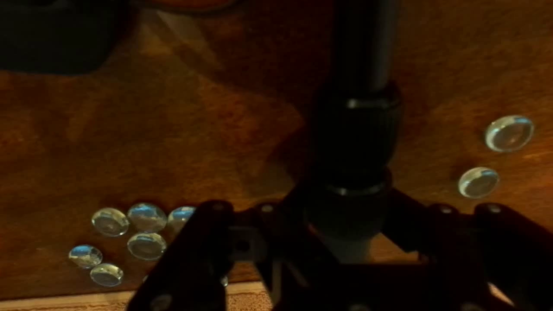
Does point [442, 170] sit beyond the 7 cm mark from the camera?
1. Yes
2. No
1
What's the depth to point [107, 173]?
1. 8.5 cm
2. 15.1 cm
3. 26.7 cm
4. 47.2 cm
2
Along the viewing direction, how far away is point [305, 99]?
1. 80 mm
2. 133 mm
2
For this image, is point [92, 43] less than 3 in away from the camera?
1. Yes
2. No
2
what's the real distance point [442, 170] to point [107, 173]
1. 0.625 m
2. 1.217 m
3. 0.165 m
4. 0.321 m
3
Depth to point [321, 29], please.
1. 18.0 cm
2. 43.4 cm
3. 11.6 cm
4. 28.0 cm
3
